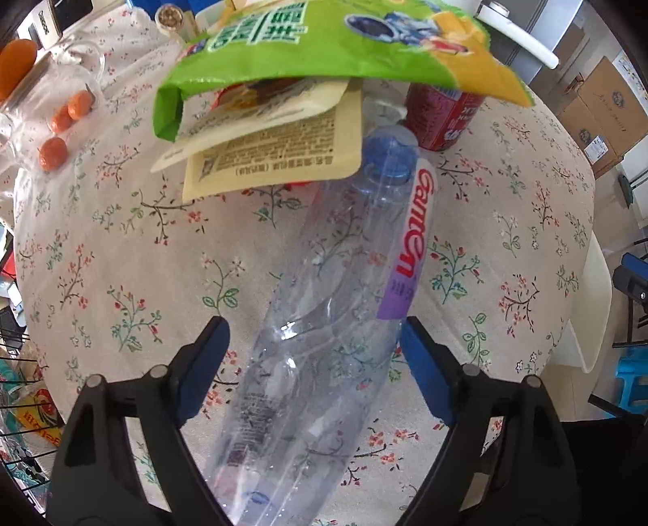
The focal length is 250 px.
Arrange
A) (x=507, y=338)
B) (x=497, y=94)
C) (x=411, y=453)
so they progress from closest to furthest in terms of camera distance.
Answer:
1. (x=497, y=94)
2. (x=411, y=453)
3. (x=507, y=338)

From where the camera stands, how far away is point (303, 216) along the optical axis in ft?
0.496

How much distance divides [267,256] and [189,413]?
0.097m

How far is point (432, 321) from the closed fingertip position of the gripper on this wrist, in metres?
0.074

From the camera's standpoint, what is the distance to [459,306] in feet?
0.458

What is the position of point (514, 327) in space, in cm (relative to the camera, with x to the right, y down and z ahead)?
(15.1, 5.5, 13.6)

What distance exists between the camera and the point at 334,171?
0.080m

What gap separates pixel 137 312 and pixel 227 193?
0.099 m

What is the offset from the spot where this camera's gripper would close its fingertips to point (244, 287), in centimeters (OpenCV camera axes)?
(-3.9, -1.6, 0.7)

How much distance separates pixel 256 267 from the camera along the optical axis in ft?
0.463

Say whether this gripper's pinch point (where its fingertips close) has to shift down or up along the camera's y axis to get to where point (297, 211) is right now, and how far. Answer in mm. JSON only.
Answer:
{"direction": "up", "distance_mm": 61}

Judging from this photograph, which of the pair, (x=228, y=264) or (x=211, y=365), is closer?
(x=211, y=365)

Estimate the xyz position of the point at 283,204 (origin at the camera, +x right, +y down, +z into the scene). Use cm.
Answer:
(-1.8, -3.1, 15.3)

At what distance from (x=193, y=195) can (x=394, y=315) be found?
10.3 cm

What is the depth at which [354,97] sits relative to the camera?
0.079m

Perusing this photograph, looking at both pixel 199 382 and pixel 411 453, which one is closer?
pixel 199 382

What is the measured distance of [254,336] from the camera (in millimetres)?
131

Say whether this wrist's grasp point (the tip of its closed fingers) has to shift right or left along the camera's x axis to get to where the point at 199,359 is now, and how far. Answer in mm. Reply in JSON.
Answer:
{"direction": "left", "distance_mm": 41}

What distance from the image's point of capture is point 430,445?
0.371 ft

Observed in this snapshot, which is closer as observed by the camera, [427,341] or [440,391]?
[440,391]

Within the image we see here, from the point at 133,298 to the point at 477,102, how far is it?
25.4 cm

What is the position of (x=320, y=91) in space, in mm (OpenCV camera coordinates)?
(2, -52, 67)

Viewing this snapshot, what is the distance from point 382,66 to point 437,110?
91 millimetres

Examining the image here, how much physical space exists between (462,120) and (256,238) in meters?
0.157

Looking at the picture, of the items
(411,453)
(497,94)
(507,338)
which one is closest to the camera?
(497,94)

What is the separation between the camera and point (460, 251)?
15.0 centimetres

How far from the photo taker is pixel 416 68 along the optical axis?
6.2 centimetres
